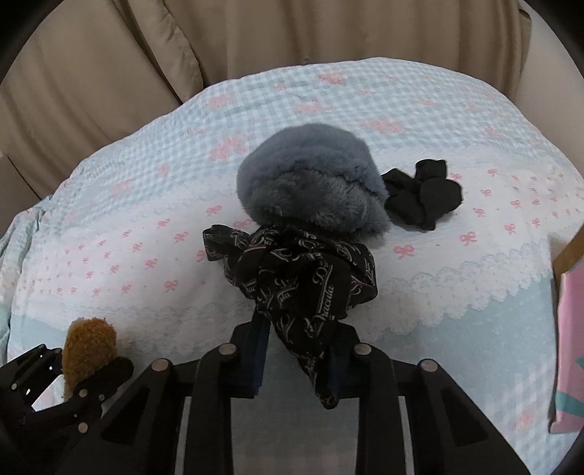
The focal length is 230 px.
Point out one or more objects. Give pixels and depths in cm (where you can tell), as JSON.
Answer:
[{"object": "plush", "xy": [87, 346]}, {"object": "hat", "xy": [310, 186], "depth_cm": 11.7}, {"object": "black cloth", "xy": [423, 197], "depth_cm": 14.9}, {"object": "scarf", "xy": [302, 274], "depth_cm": 10.2}]

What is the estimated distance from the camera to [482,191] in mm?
166

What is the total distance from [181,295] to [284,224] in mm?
107

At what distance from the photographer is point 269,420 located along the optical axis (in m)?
0.11

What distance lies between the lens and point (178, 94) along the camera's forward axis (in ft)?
1.47

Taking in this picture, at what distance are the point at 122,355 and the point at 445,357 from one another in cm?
25.0

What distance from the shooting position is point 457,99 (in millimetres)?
274

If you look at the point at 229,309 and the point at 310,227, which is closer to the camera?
the point at 310,227

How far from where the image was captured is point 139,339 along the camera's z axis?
0.14 m

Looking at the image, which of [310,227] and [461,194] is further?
[461,194]

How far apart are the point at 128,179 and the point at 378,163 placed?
1.279 feet

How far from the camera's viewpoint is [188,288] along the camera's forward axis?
6.48 inches

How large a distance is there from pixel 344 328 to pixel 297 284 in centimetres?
3.0

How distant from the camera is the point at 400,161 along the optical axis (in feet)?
0.67

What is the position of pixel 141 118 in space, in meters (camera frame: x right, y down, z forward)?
(-0.455, -0.391, 0.477)

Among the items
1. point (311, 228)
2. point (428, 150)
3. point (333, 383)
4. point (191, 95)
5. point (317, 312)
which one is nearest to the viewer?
point (333, 383)

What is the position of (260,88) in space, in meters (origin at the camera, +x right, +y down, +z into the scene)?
(-0.060, -0.297, 0.339)

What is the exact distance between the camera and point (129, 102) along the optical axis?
42.1 cm
